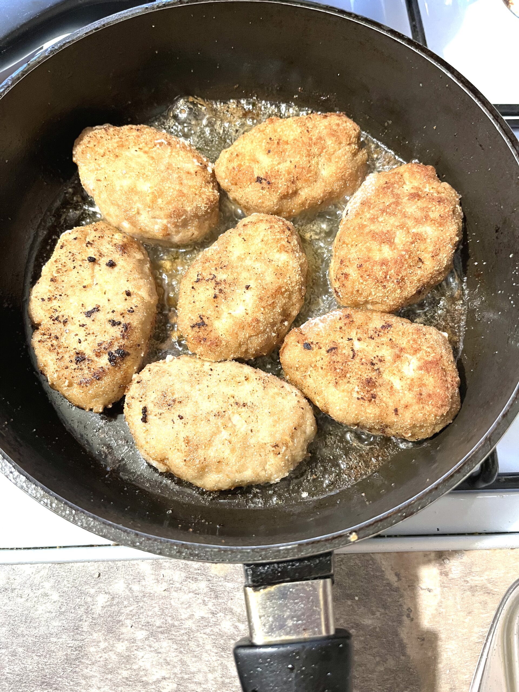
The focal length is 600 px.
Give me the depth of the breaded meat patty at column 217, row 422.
around 11.3 inches
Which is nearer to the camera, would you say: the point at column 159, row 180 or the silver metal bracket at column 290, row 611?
the silver metal bracket at column 290, row 611
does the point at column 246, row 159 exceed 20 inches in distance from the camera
no
